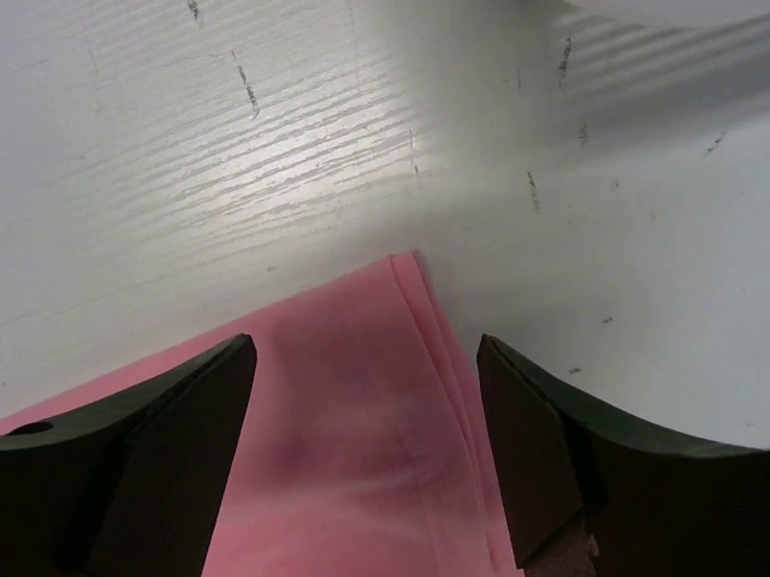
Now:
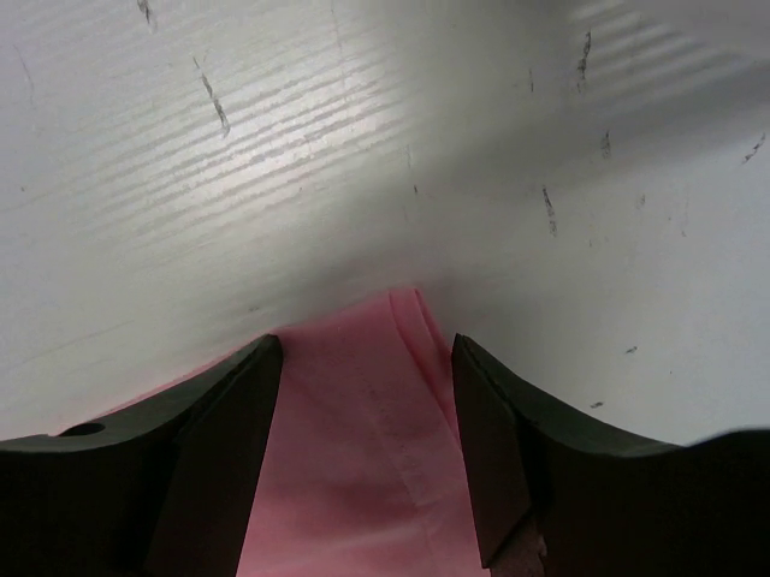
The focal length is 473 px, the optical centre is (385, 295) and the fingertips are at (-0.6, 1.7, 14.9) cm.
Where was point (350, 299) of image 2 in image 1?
[357, 262]
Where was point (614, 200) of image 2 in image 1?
[591, 183]
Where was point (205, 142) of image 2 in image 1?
[237, 122]
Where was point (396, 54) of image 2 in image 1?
[403, 52]
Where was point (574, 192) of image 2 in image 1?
[555, 176]
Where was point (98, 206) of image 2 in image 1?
[143, 174]
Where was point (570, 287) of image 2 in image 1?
[552, 261]
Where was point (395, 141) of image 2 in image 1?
[400, 126]
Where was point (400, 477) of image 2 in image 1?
[394, 428]
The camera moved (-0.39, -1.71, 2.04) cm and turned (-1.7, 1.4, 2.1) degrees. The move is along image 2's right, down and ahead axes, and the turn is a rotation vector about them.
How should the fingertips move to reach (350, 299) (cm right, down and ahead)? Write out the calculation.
Match in image 1: (357, 262)
Lens distortion: small
Without the rotation = (357, 262) rotated by (1.7, -1.4, -2.1) degrees = (344, 249)
Parallax in y = 249 − 299 = -50 px
Pixels from centre = 249 − 295 = -46 px
Depth = (focal length × move down − pixels from centre × move ahead) / parallax = (473 × (-1.71) − (-46) × 2.04) / (-50) = (-808.83 − (-93.84)) / (-50) = -714.99 / (-50) = 14.3 cm
Right of the camera = (x − centre x) × depth / focal length = (350 − 385) × 14.3 / 473 = -1.1 cm
Down from the camera = (y − centre y) × depth / focal length = (299 − 295) × 14.3 / 473 = 0.1 cm
Offset = (right, down, depth) − fingertips = (-1.1, 0.1, 14.3) − (-0.6, 1.7, 14.9) = (-0.5, -1.6, -0.6) cm
If I closed now, would that point be between the fingertips? maybe
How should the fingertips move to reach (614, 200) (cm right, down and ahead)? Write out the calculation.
Match in image 1: (591, 183)
Lens distortion: small
Without the rotation = (591, 183) rotated by (1.7, -1.4, -2.1) degrees = (574, 162)
Parallax in x = 574 − 614 = -40 px
Pixels from centre = 574 − 385 = 189 px
Depth = (focal length × move right − pixels from centre × move ahead) / parallax = (473 × (-0.39) − 189 × 2.04) / (-40) = (-184.47 − 385.56) / (-40) = -570.03 / (-40) = 14.3 cm
Right of the camera = (x − centre x) × depth / focal length = (614 − 385) × 14.3 / 473 = 6.9 cm
Down from the camera = (y − centre y) × depth / focal length = (200 − 295) × 14.3 / 473 = -2.9 cm
Offset = (right, down, depth) − fingertips = (6.9, -2.9, 14.3) − (-0.6, 1.7, 14.9) = (7.5, -4.6, -0.6) cm
If I closed now, would that point be between the fingertips? no
